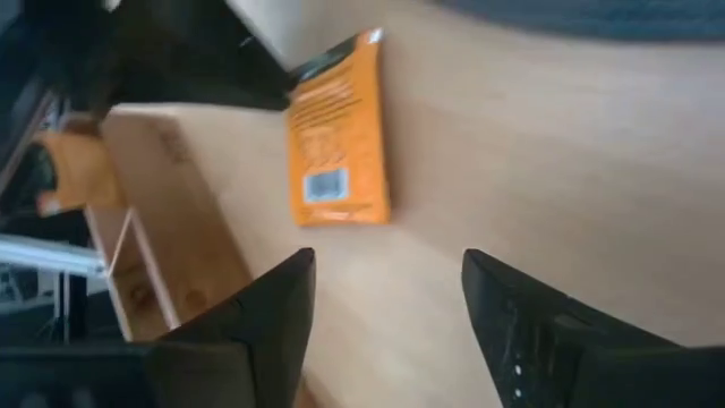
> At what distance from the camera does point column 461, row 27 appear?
12.3 cm
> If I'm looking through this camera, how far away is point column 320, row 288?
18.2 cm
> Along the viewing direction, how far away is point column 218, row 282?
20.7 cm
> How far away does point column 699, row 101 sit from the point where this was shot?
8.7 cm
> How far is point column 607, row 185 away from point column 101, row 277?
47.0 cm
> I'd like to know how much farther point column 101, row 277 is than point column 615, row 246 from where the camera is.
30.0 cm
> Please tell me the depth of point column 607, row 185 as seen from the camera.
10.0 cm
